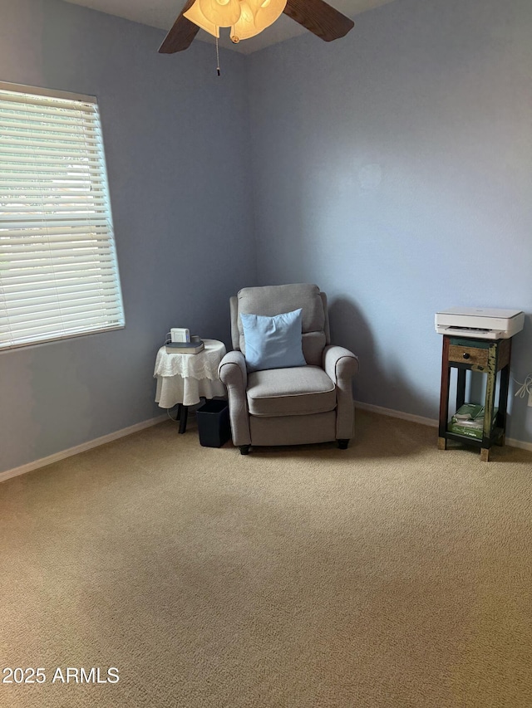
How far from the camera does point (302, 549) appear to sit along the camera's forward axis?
221 cm

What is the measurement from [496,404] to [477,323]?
0.68 metres

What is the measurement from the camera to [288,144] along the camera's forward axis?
387 cm

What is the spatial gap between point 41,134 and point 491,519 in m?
3.28

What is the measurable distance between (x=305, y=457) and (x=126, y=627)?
1533 millimetres

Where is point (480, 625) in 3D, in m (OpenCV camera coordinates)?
(0.77, 0.98, 1.75)

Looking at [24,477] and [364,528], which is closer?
[364,528]

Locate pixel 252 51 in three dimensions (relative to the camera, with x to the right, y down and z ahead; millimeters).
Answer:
(-110, -2424, 3889)

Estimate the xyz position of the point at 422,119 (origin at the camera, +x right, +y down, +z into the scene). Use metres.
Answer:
(1.00, -1.50, 3.11)

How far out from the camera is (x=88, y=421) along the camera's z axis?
11.0ft

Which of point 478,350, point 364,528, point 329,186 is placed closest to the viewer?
point 364,528

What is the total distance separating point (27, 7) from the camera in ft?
9.02

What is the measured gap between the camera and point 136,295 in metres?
3.49

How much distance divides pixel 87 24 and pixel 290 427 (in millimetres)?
2800

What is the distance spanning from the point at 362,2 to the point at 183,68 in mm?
1305

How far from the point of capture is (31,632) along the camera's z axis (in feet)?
5.96

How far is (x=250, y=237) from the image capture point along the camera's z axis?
14.0 feet

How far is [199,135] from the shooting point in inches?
146

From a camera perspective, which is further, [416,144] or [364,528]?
[416,144]

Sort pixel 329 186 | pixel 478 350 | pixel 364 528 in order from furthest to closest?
pixel 329 186
pixel 478 350
pixel 364 528

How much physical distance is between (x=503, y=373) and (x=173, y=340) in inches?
87.0

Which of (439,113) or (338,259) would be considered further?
(338,259)

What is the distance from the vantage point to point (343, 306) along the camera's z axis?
3.83 m
